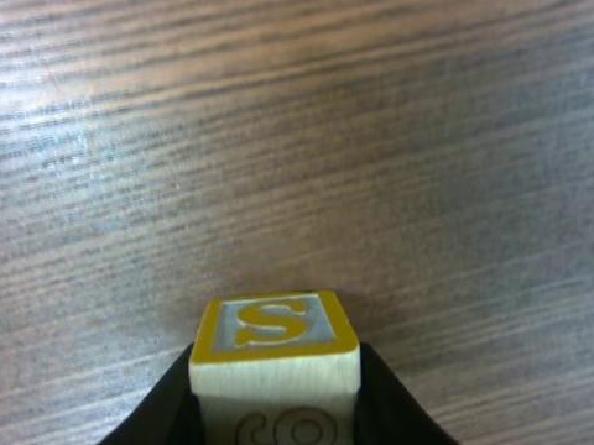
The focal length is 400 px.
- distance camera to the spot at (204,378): 6.9 centimeters
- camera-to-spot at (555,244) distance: 9.8 centimeters
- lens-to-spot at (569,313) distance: 10.2 centimeters
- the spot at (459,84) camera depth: 8.9 centimeters
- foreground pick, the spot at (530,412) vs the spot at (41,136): the spot at (41,136)
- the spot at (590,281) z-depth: 10.1 centimeters
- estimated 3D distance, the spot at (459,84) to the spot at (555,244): 4.5 centimeters
